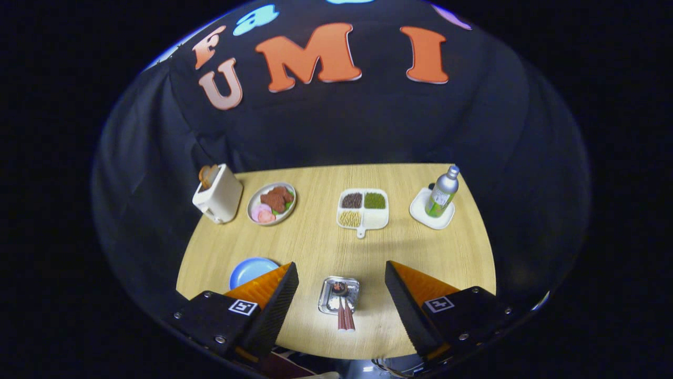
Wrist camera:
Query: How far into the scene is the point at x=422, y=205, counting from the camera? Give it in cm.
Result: 47.2 centimetres.
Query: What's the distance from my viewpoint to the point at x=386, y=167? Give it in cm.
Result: 62.7 centimetres.
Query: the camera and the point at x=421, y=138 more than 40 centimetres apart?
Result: Yes.
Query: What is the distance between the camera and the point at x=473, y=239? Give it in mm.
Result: 367 millimetres.
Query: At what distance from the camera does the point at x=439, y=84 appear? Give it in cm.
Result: 39.0 centimetres.
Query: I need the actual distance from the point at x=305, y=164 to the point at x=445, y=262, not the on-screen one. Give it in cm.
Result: 73.5 centimetres.
